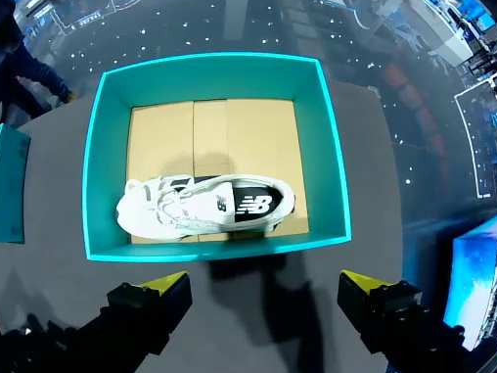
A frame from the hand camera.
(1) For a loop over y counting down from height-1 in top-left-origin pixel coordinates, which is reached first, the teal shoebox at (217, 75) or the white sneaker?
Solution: the white sneaker
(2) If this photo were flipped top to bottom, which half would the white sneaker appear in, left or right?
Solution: left
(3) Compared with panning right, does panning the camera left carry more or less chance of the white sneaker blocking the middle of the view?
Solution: more
